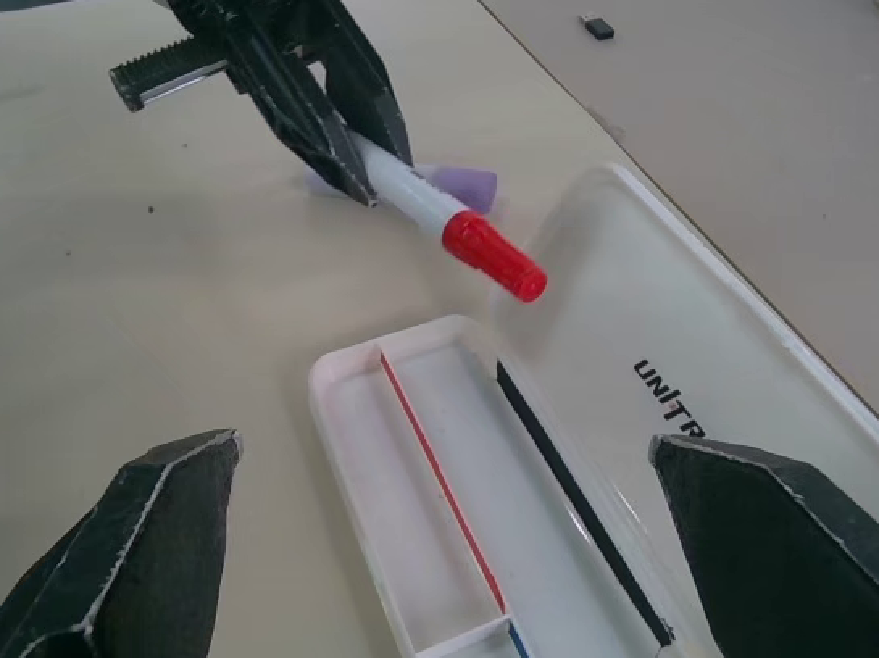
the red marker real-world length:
9.0 cm
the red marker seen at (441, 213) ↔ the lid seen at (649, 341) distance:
9.0 cm
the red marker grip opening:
1.6 cm
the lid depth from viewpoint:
22.9 cm
